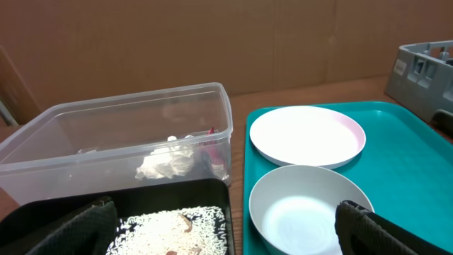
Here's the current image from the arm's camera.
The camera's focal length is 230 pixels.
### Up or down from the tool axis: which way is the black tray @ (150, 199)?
down

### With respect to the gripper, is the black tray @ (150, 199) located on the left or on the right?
left

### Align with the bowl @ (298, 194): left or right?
right

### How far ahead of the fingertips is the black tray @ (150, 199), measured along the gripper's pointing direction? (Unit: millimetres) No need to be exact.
roughly 148 mm

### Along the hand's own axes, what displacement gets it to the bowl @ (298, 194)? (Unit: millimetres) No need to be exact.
89 mm right, 127 mm down, 149 mm forward

